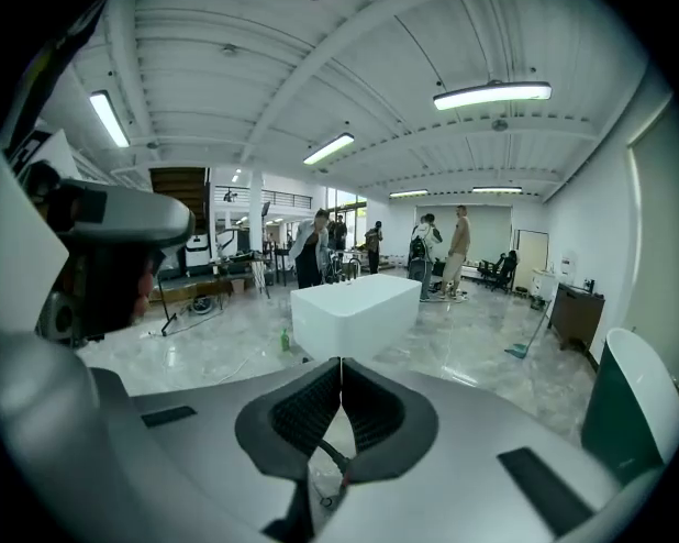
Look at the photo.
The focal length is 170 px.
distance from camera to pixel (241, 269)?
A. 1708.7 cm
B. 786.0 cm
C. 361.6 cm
C
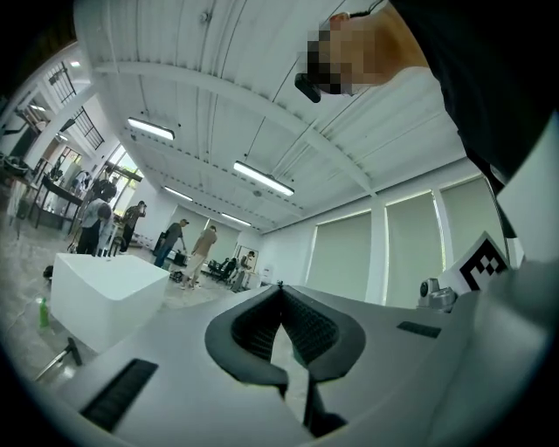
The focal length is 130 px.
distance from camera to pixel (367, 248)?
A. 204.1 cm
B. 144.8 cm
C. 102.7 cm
A
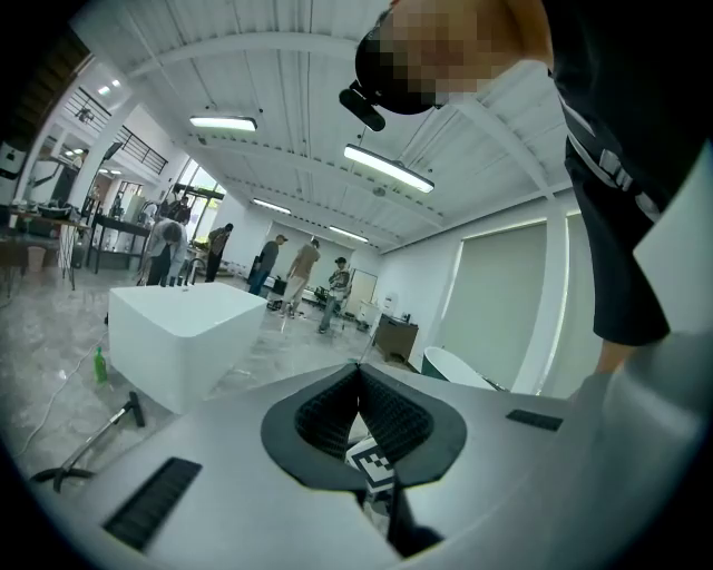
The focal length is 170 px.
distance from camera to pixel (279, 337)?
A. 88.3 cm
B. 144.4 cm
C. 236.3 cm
C
